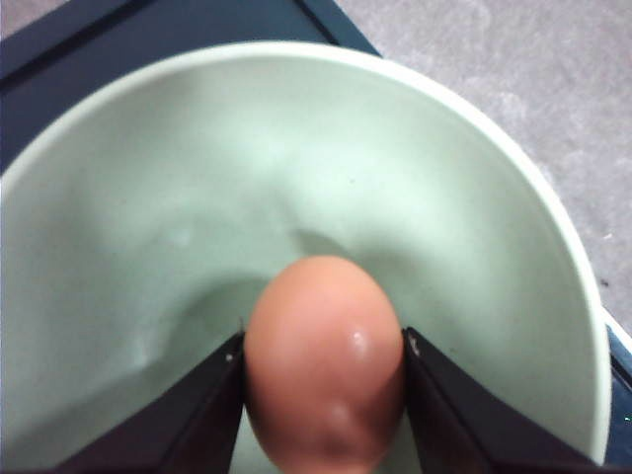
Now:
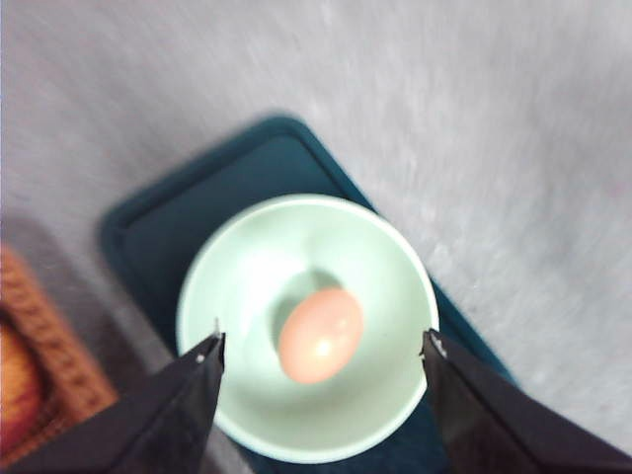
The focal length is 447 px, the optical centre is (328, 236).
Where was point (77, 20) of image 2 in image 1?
out of view
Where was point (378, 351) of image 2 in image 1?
hidden
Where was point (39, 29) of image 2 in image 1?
out of view
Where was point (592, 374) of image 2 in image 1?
out of view
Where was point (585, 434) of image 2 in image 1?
on the gripper
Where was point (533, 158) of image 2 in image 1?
out of view
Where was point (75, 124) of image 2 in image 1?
out of view
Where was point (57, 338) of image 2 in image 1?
out of view
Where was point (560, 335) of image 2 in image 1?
out of view
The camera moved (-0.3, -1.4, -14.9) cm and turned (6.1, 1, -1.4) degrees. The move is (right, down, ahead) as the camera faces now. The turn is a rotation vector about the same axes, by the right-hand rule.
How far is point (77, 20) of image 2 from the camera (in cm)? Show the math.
Same point in image 1: out of view, so can't triangulate
Depth ≈ 34.3 cm
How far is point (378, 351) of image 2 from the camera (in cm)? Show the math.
Same point in image 1: hidden, so can't triangulate
Depth ≈ 27.5 cm
